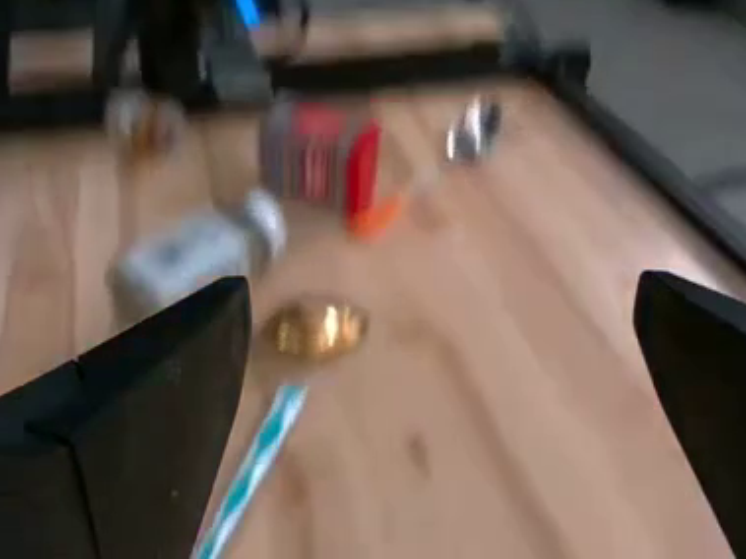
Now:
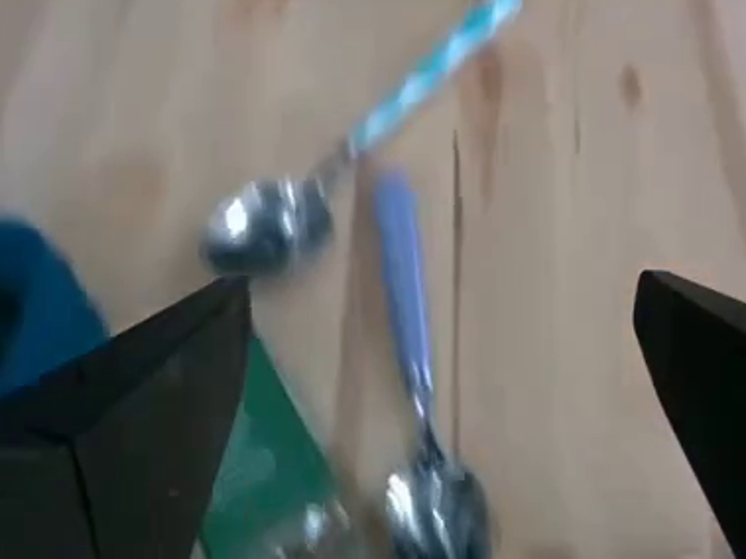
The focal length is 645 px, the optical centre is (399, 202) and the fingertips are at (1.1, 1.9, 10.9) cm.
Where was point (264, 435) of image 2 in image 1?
out of view
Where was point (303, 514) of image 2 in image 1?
out of view
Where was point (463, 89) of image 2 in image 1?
[269, 505]
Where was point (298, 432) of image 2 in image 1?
out of view
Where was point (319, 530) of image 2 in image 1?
out of view
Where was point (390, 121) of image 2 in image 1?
out of view
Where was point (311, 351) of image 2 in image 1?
out of view
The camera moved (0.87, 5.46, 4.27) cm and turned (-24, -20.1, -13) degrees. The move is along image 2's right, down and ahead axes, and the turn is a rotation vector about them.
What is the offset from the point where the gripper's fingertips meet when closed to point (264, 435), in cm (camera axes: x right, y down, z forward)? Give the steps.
Match in image 1: out of view, so can't triangulate
Depth by eye ≈ 20.0 cm
Right of the camera = (x - centre x) · depth / focal length = (264 - 399) · 20.0 / 645 = -4.2 cm
Down from the camera = (y - centre y) · depth / focal length = (435 - 202) · 20.0 / 645 = 7.2 cm
Offset = (right, down, depth) - fingertips = (-4.2, 7.2, 20.0) - (1.1, 1.9, 10.9) = (-5.3, 5.3, 9.1) cm
Between the fingers? no
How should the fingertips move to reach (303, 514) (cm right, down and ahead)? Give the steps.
Match in image 1: out of view, so can't triangulate
Depth by eye ≈ 18.8 cm
Right of the camera = (x - centre x) · depth / focal length = (303 - 399) · 18.8 / 645 = -2.8 cm
Down from the camera = (y - centre y) · depth / focal length = (514 - 202) · 18.8 / 645 = 9.1 cm
Offset = (right, down, depth) - fingertips = (-2.8, 9.1, 18.8) - (1.1, 1.9, 10.9) = (-3.9, 7.2, 7.9) cm
Between the fingers? no
